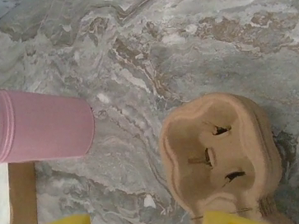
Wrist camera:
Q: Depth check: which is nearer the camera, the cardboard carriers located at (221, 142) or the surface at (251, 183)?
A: surface at (251, 183)
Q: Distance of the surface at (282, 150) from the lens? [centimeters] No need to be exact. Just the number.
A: 32
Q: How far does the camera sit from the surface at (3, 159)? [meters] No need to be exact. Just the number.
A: 0.44
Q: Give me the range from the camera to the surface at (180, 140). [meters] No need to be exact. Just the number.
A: 0.33
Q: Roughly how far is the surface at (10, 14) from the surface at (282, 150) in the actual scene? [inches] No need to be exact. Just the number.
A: 28
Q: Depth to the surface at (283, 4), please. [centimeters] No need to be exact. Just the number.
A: 33
